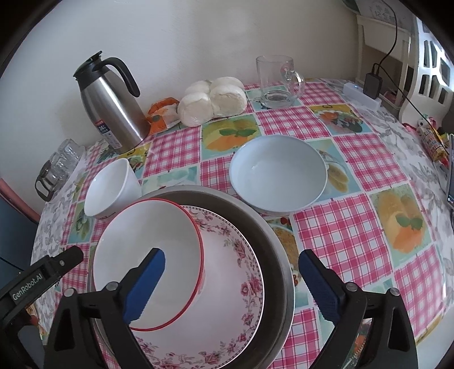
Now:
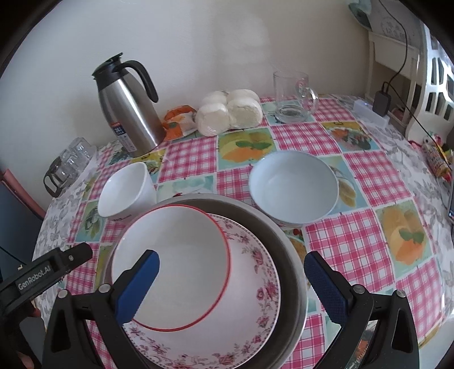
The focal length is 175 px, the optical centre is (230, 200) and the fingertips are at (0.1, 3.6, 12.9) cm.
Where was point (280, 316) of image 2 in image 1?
[265, 313]
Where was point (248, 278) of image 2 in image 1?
[231, 272]
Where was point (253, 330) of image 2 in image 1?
[239, 328]
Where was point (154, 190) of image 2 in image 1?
[139, 185]
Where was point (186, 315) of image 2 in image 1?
[164, 313]
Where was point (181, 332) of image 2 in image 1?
[161, 331]
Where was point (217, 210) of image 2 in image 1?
[198, 202]
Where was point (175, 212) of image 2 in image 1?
[151, 206]
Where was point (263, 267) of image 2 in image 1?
[246, 260]
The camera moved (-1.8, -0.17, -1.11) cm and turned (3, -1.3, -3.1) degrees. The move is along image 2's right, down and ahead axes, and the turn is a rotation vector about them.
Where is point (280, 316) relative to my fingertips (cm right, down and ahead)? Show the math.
In image 1: (265, 313)
Lens distortion: too large to triangulate
Depth by eye ~ 12.7 cm
Right of the camera ~ 4.5 cm
Down from the camera ~ 10.4 cm
From the fingertips = (right, down, depth) - fingertips = (4.5, 10.4, 12.7) - (0.1, 3.6, 12.9) = (4.4, 6.8, -0.2) cm
Would closing now pinch that exact spot? no
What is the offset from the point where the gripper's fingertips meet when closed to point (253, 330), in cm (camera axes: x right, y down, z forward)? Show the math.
In image 1: (239, 328)
Lens distortion: too large to triangulate
Depth by eye ~ 13.2 cm
Right of the camera ~ 2.3 cm
Down from the camera ~ 12.4 cm
From the fingertips = (right, down, depth) - fingertips = (2.3, 12.4, 13.2) - (0.1, 3.6, 12.9) = (2.2, 8.8, 0.3) cm
Would closing now pinch that exact spot? no
